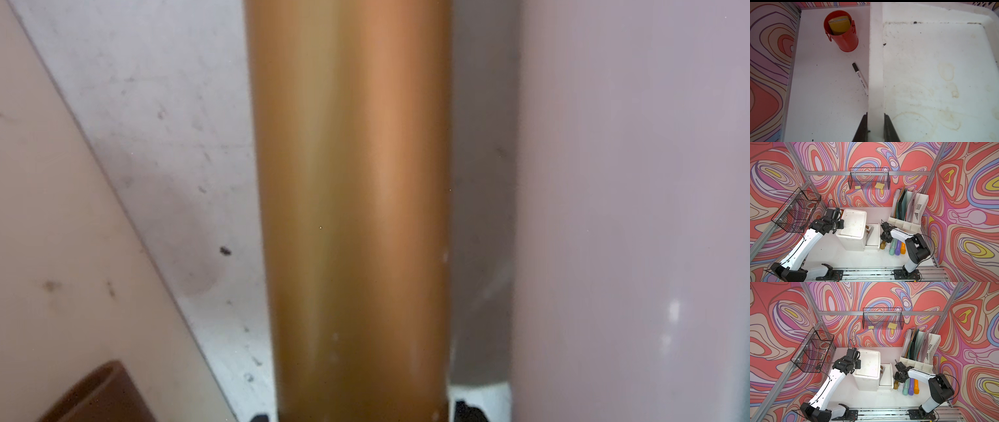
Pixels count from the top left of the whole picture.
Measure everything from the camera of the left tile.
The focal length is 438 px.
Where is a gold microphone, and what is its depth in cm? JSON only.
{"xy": [353, 137], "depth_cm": 6.6}
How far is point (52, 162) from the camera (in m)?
0.096
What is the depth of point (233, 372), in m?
0.119
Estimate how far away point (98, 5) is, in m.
0.095
